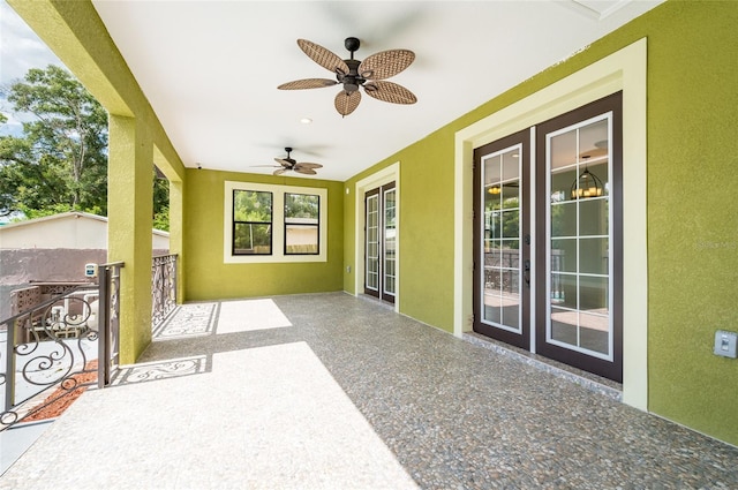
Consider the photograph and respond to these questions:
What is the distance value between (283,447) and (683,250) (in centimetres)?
266

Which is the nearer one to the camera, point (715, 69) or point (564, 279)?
point (715, 69)

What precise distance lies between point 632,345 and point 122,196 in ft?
14.1

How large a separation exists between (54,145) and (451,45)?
16.1 metres

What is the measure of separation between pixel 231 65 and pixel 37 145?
47.5ft

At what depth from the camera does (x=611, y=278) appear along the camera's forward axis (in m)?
2.42

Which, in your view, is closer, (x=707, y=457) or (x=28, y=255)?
(x=707, y=457)

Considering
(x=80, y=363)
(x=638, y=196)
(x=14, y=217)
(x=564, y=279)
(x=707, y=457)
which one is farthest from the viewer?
(x=14, y=217)

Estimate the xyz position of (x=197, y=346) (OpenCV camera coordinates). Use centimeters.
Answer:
(-190, 113, 347)

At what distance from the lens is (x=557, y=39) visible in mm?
2395

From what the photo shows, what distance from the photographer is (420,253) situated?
4.67 m

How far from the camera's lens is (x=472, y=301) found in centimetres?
382

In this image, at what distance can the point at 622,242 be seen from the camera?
2.35 metres

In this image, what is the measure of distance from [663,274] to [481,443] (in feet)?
5.23

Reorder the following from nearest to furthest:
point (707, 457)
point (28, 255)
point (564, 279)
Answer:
point (707, 457) < point (564, 279) < point (28, 255)

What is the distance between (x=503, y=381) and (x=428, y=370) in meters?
0.62

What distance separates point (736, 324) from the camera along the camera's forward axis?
172 cm

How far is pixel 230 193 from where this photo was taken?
6.61 meters

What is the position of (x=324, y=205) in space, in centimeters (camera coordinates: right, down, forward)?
(-106, -93, 743)

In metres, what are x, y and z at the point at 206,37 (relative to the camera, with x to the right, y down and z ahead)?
(-1.24, -1.59, 2.39)

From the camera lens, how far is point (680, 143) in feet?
6.37

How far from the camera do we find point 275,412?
210cm

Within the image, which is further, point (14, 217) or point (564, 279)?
point (14, 217)
